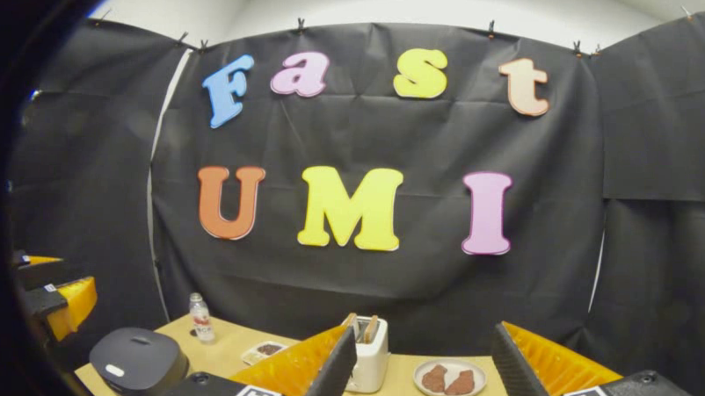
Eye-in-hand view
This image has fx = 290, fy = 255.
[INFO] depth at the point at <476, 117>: 92.5 cm
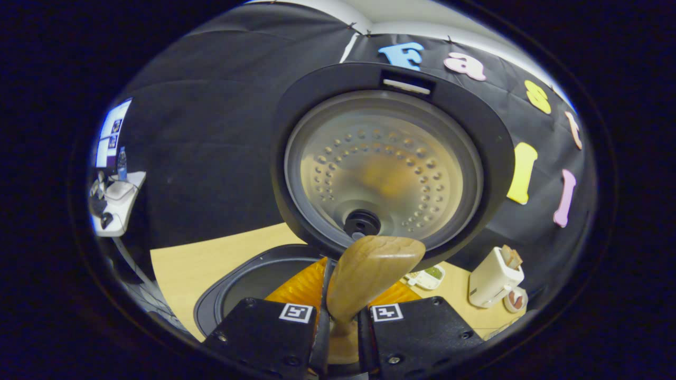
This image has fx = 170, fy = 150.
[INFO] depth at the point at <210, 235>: 66.0 cm
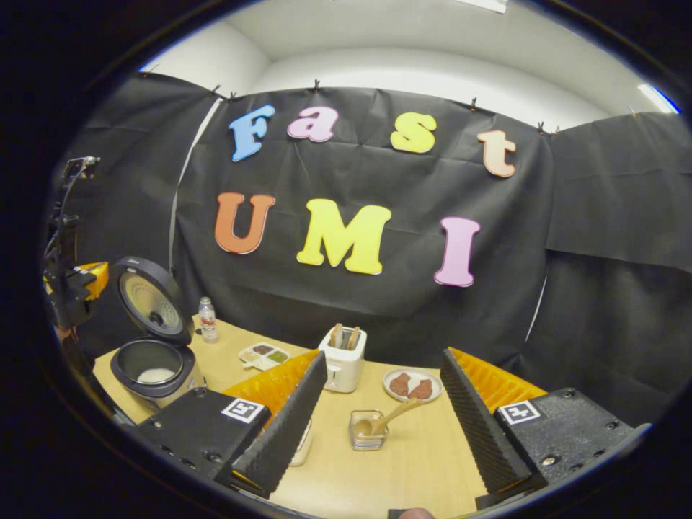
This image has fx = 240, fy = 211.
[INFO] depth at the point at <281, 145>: 95.7 cm
